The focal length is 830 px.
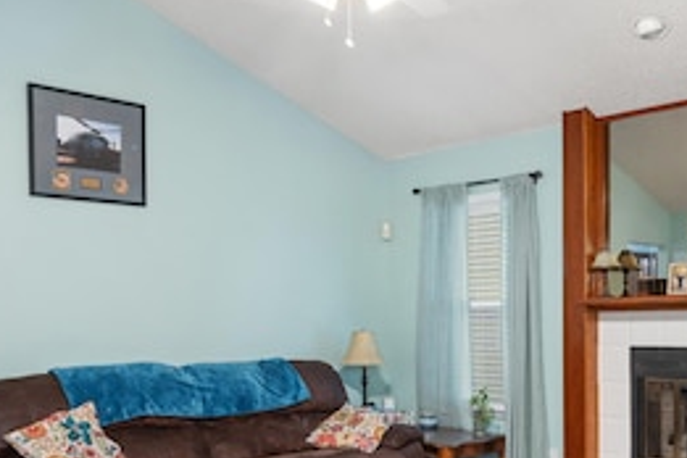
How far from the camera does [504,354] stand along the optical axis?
5347 millimetres

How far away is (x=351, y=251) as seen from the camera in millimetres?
6106

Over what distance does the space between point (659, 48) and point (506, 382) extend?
222 centimetres

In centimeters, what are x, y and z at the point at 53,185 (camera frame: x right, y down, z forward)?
(-152, -20, 483)

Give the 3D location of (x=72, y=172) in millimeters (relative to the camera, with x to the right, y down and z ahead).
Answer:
(-1445, -280, 4904)

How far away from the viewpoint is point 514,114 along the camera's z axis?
17.1 feet

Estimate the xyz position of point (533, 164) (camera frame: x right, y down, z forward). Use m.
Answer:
(1.23, -0.41, 5.29)

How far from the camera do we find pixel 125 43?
5180mm

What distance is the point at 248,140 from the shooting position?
565cm

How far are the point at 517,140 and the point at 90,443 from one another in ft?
10.2

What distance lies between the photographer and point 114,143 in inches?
200

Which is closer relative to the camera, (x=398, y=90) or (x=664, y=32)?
(x=664, y=32)

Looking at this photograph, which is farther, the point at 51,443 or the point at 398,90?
the point at 398,90

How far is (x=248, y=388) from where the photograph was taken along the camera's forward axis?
4.98 m

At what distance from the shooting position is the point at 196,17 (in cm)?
521

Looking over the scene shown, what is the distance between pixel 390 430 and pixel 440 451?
0.33 meters

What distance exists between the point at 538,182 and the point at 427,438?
1.76 m

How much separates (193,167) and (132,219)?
0.52 meters

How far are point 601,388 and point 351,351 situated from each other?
174cm

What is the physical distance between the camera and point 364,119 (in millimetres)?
5860

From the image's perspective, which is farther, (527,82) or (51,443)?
(527,82)
